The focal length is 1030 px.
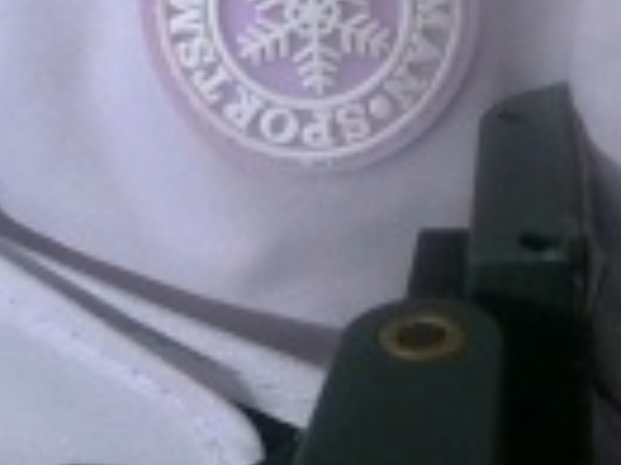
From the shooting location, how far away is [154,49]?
0.095 m

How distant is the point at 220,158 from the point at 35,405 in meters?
0.026

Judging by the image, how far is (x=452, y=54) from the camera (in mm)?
91

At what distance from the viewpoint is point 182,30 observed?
93 millimetres

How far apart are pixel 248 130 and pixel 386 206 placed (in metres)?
0.014

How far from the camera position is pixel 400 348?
0.233 feet

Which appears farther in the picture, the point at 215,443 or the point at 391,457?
the point at 215,443

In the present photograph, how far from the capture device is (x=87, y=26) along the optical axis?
9.8 cm

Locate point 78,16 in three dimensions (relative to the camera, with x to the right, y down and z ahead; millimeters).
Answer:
(-20, -20, 98)

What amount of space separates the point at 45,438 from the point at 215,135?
0.096 feet

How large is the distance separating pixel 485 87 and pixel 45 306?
0.043 m

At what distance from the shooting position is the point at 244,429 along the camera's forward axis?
0.089m

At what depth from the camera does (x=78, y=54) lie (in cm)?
9.9

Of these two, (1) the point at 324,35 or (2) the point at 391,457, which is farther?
(1) the point at 324,35

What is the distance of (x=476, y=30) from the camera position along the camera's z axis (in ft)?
0.296

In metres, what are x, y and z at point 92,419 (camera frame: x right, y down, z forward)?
(-0.018, 0.015, 0.094)

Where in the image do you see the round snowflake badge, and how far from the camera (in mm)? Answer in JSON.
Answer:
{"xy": [310, 7], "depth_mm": 90}
